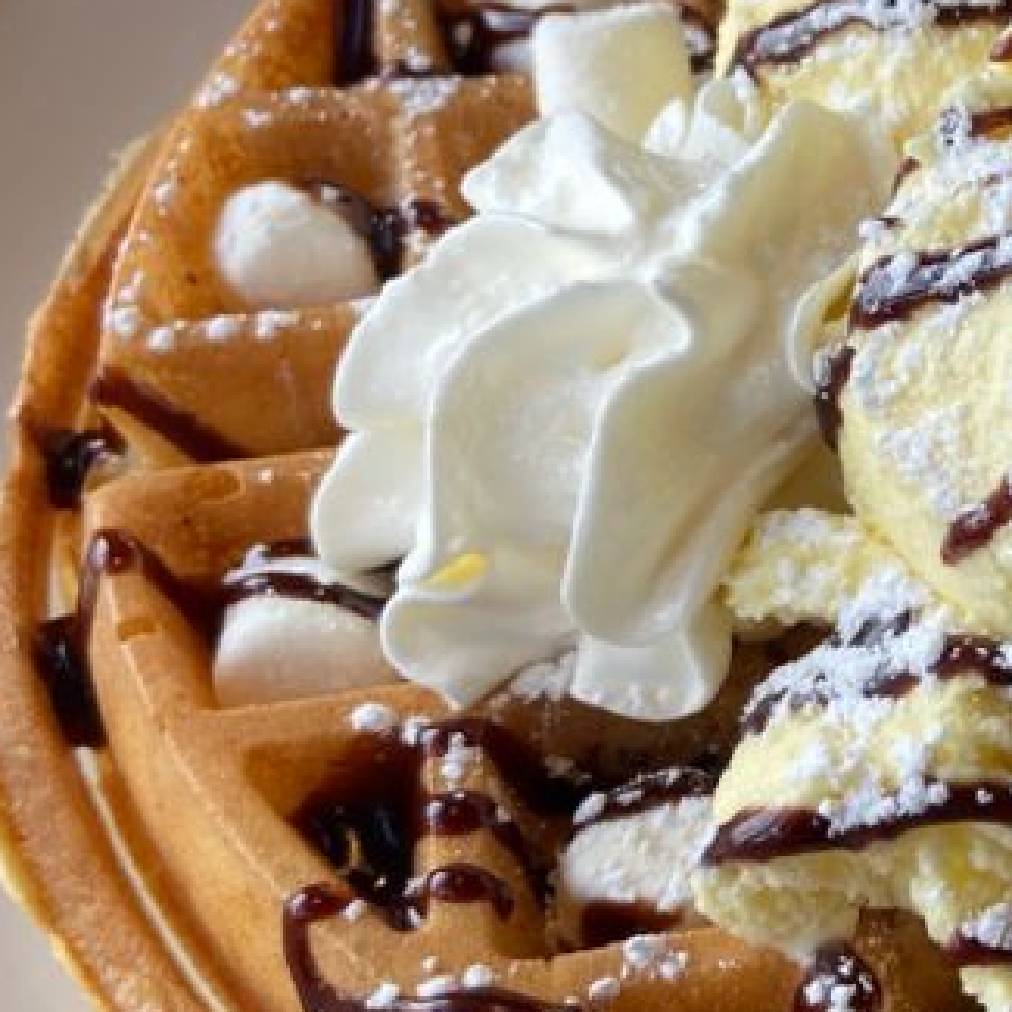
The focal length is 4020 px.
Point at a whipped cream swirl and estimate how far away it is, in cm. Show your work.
Pixel: (593, 397)
Opposite edges: (431, 683), (761, 104)
Size in pixels = √((761 − 431)² + (683 − 104)²) = 666 px
Real size ≈ 5.2 cm
Depth = focal length × real size ÷ size in pixels = 4020 × 5.2 ÷ 666 = 31.4 cm
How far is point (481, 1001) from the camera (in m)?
0.299
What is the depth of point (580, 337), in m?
0.313
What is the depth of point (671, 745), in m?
0.320
